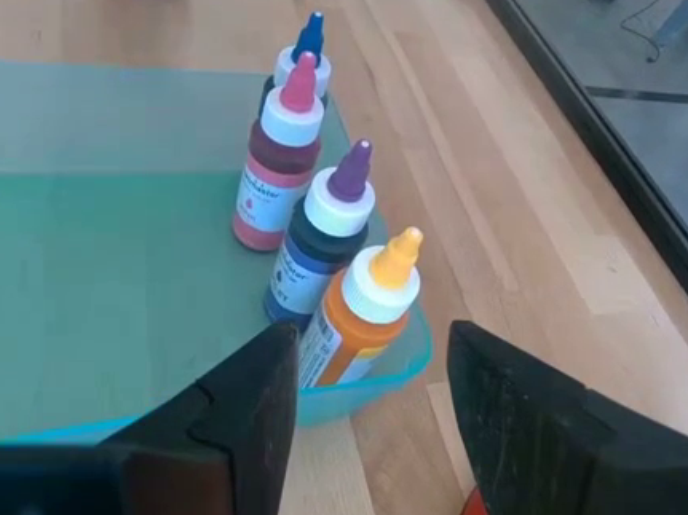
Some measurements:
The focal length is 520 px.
> The translucent teal tray at pixel 5,281 is it farther from camera than the spot at pixel 415,55? (yes/no)
No.
> Please tell me the depth of the spot at pixel 601,171 as seen from the camera. Measure in mm.
Approximately 463 millimeters.
> Between the spot at pixel 345,109 and the translucent teal tray at pixel 5,281, what's the distance in mm?
Approximately 263 millimeters.
> Depth reading at the spot at pixel 632,40 in mm?
Approximately 2616 millimeters.
> How long would a straight line from the spot at pixel 554,458 to the spot at pixel 415,55 be in mm?
Approximately 470 millimeters.
> Could you estimate how far the spot at pixel 345,109 is from the camera in mm?
Approximately 406 millimeters.
> Looking at this photo, what's the depth of the spot at pixel 118,104 in mm?
Approximately 334 millimeters.
> From where the camera is, is the spot at pixel 304,511 the more distant one compared to the spot at pixel 554,458? (yes/no)
Yes.
